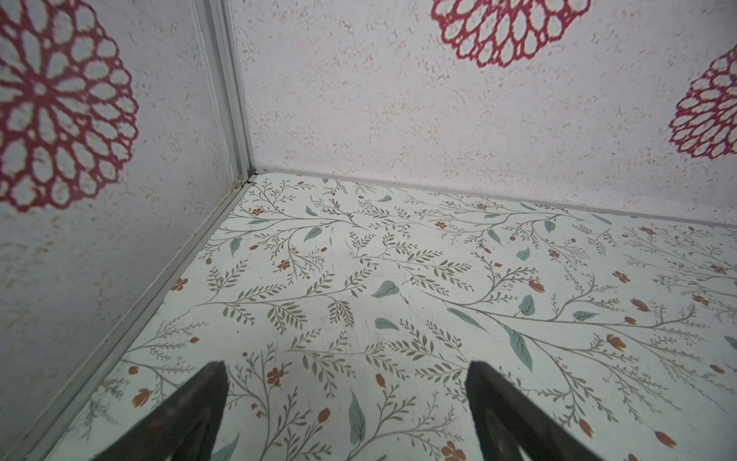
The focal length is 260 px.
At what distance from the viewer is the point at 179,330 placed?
9.10 inches

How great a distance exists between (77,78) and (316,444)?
0.333 metres

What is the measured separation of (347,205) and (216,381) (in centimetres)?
31.0

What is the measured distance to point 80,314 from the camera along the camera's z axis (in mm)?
240

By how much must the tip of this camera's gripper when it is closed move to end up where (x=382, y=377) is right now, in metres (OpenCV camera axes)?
(0.031, 0.063, 0.117)

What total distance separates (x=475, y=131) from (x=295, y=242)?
332mm

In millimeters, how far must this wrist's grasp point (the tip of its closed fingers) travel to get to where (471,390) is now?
47

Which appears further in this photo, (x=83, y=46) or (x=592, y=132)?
(x=592, y=132)

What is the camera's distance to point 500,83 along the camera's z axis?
37.6 cm

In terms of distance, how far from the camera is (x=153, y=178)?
308 millimetres

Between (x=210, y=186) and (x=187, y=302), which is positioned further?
(x=210, y=186)

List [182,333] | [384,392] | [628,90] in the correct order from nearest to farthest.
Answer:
[384,392] → [182,333] → [628,90]

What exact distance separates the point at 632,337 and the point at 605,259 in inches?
4.55

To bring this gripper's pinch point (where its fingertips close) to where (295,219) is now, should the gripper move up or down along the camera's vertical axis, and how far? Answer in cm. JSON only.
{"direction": "up", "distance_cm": 6.2}

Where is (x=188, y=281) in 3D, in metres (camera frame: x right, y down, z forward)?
(-0.164, 0.052, 0.270)

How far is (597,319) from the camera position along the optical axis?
263 mm

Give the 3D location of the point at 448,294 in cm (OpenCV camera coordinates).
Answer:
(10.9, 6.7, 27.7)

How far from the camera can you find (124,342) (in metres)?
0.220

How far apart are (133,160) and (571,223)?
1.903 ft

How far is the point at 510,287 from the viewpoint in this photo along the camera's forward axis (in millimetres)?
289

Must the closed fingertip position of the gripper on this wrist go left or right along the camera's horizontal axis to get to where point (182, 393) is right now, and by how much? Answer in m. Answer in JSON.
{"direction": "left", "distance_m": 0.048}

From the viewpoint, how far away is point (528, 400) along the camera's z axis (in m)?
0.071

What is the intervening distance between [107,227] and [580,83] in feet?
2.003

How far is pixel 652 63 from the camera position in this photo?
343 millimetres

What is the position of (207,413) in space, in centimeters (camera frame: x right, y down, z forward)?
(-4.5, 5.7, 8.5)

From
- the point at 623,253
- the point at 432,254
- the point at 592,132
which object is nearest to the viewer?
the point at 432,254
